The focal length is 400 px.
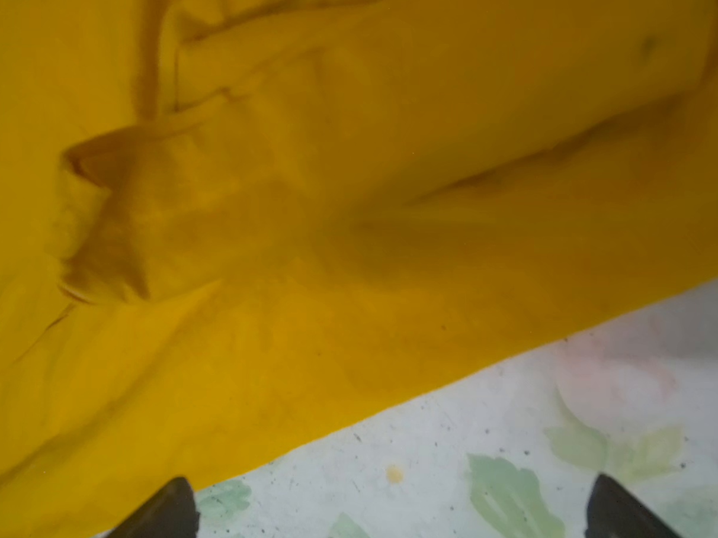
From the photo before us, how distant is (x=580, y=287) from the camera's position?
0.11 metres

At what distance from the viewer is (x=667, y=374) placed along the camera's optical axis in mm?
111

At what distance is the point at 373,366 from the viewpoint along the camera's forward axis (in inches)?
5.57

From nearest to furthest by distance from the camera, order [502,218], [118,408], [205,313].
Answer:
[502,218] → [205,313] → [118,408]

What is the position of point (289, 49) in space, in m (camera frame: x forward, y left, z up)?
(0.107, 0.018, 0.054)

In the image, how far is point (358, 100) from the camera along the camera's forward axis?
0.10 metres

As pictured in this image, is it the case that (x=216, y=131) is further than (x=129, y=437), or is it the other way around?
(x=129, y=437)

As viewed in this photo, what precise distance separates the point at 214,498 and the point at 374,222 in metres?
0.16

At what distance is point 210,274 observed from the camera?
124mm

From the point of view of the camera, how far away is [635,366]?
11.4 cm

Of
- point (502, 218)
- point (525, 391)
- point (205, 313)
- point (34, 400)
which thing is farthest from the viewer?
point (34, 400)

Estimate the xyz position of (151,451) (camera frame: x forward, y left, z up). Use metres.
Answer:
(0.193, 0.095, -0.079)

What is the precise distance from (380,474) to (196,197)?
11.9cm

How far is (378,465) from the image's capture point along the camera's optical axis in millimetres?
158

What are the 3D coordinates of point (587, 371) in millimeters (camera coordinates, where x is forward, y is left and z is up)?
(120, -72, -30)

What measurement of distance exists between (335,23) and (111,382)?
174mm

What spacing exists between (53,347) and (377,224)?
173mm

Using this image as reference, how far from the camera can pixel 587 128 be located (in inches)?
3.63

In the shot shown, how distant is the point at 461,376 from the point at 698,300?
0.07 metres

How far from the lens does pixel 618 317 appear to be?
0.11m

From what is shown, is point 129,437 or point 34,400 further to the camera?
point 34,400

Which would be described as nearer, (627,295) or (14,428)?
(627,295)
